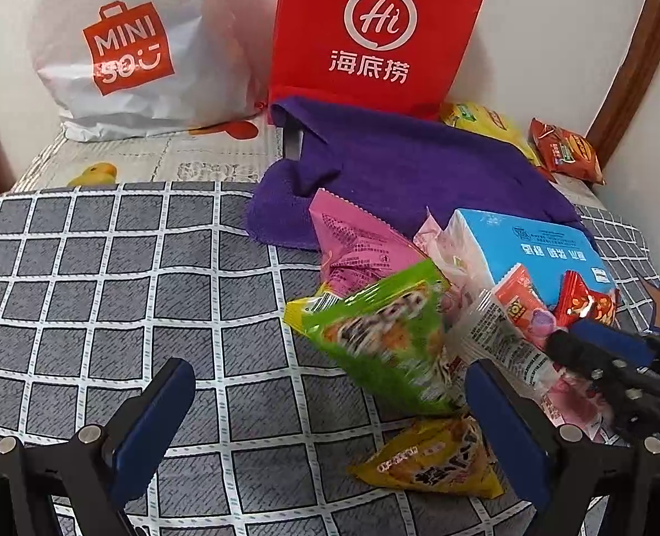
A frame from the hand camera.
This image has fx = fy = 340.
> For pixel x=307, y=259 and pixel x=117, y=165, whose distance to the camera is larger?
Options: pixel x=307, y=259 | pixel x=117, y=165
pixel x=117, y=165
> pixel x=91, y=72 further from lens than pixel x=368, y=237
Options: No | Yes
Yes
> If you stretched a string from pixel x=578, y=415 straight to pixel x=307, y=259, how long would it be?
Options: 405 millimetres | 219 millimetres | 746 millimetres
219 millimetres
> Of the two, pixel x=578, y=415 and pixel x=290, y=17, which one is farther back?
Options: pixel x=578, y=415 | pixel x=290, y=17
pixel x=290, y=17
